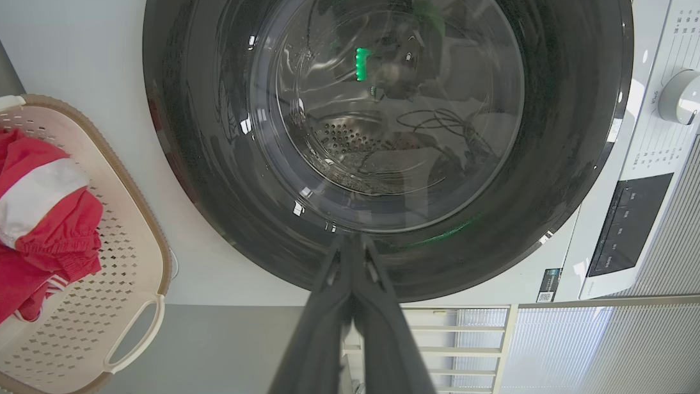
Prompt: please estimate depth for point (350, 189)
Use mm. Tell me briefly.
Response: 381 mm, roughly.

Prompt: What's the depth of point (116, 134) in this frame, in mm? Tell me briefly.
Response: 370 mm, roughly.

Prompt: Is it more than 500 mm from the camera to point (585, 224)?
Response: no

